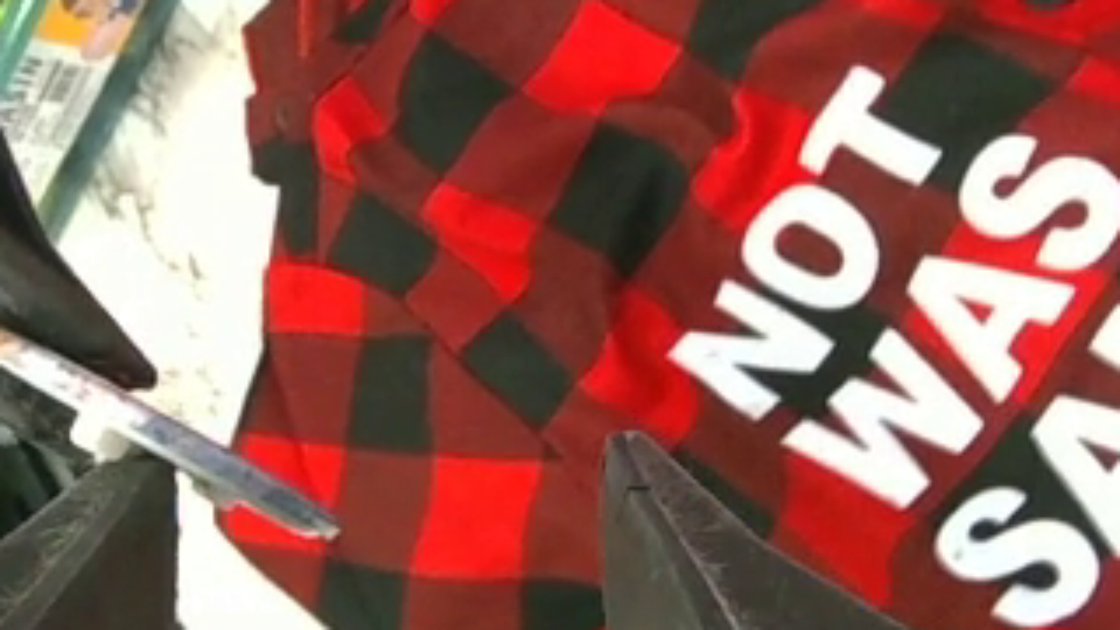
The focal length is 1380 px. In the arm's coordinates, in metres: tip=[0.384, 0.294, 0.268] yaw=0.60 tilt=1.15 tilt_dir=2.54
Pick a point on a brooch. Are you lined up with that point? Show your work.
Brooch: pixel (152, 432)
Spot straight below the gripper: (1030, 469)
Offset right in the picture ≈ -0.017 m
Offset up in the picture ≈ 0.003 m
Picture right, in the arm's axes = (cos(yaw), sin(yaw)) = (cos(0.60), sin(0.60)) = (0.825, 0.565)
Picture up, in the arm's axes = (-sin(yaw), cos(yaw)) = (-0.565, 0.825)
Move = offset right × picture right + offset up × picture up = -0.017 × (0.825, 0.565) + 0.003 × (-0.565, 0.825) = (-0.016, -0.007) m
Target = tip + move = (0.384, 0.294) + (-0.016, -0.007) = (0.368, 0.287) m
Distance to move = √((-0.016)² + (-0.007)²) = 0.017 m
Lined up (within 0.02 m)? 0.017 < 0.02, so yes
